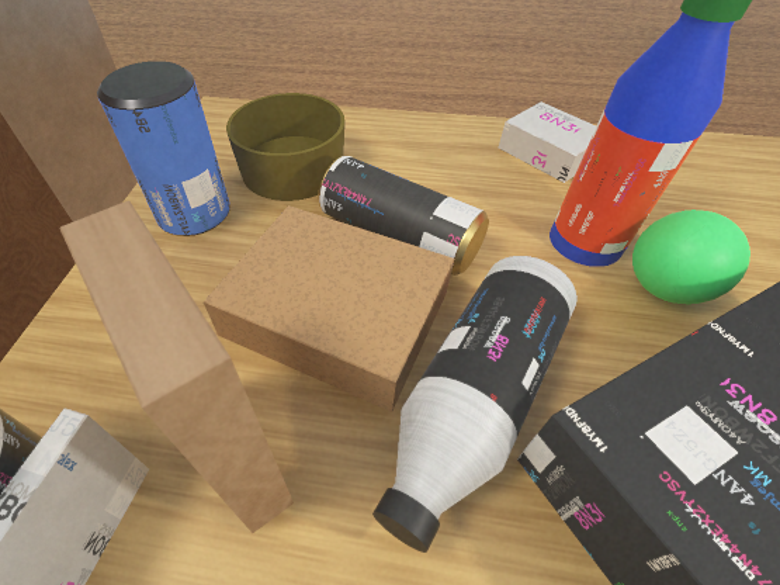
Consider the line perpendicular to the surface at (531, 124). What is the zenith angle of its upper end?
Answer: 1°
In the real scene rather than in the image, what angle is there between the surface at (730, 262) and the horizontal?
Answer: 50°
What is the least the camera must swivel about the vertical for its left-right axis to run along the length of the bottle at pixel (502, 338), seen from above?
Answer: 59°
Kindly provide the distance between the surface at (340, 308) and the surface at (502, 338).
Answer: 9.9 centimetres
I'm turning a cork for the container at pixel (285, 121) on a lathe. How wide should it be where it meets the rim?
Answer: 10.2 centimetres
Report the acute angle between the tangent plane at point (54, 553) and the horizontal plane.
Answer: 90°
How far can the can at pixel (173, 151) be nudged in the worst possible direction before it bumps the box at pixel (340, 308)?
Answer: 6.8 centimetres
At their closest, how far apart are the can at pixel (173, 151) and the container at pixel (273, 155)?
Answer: 2.1 centimetres
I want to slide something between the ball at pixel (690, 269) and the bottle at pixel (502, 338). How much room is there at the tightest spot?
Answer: 6.9 centimetres
